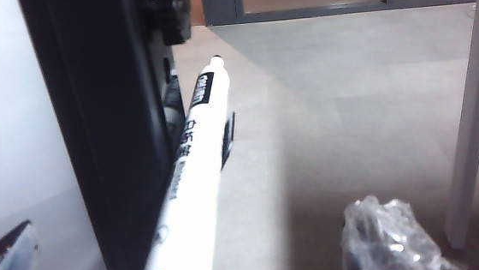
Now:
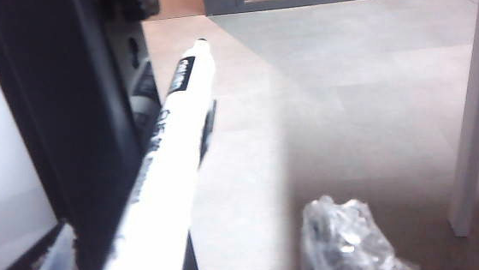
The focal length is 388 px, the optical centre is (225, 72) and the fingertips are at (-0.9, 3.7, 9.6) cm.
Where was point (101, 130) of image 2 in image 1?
[142, 138]
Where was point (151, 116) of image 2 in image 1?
[178, 126]
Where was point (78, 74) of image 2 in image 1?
[126, 89]
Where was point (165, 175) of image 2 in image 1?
[194, 177]
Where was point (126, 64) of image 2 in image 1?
[162, 81]
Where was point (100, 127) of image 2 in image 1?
[142, 135]
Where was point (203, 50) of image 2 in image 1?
[219, 66]
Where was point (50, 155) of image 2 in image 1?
[97, 158]
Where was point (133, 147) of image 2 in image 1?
[166, 153]
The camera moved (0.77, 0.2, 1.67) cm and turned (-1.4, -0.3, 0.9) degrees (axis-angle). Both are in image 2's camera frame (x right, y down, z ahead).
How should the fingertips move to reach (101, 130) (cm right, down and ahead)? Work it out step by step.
Match in image 1: (142, 138)
Lens distortion: small
Without the rotation = (142, 138) rotated by (1.4, 0.3, -0.9) degrees = (145, 129)
Shift in x = 145 - 101 = 44 px
Pixels from centre = 145 - 225 = -80 px
Depth = (focal length * move right - pixels from centre * move ahead) / shift = (388 * 0.77 - (-80) * 1.67) / 44 = (298.76 - (-133.6)) / 44 = 432.36 / 44 = 9.8 cm
Right of the camera = (x - centre x) * depth / focal length = (101 - 225) * 9.8 / 388 = -3.1 cm
Down from the camera = (y - centre y) * depth / focal length = (130 - 72) * 9.8 / 388 = 1.5 cm
Offset = (right, down, depth) - fingertips = (-3.1, 1.5, 9.8) - (-0.9, 3.7, 9.6) = (-2.2, -2.2, 0.2) cm
Would the fingertips close on that exact spot? maybe
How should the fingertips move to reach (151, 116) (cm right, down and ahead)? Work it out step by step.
Match in image 1: (178, 126)
Lens distortion: small
Without the rotation = (178, 126) rotated by (1.4, 0.3, -0.9) degrees = (181, 117)
Shift in x = 181 - 151 = 30 px
Pixels from centre = 181 - 225 = -44 px
Depth = (focal length * move right - pixels from centre * move ahead) / shift = (388 * 0.77 - (-44) * 1.67) / 30 = (298.76 - (-73.48)) / 30 = 372.24 / 30 = 12.4 cm
Right of the camera = (x - centre x) * depth / focal length = (151 - 225) * 12.4 / 388 = -2.4 cm
Down from the camera = (y - centre y) * depth / focal length = (116 - 72) * 12.4 / 388 = 1.4 cm
Offset = (right, down, depth) - fingertips = (-2.4, 1.4, 12.4) - (-0.9, 3.7, 9.6) = (-1.5, -2.3, 2.8) cm
Would the fingertips close on that exact spot? no
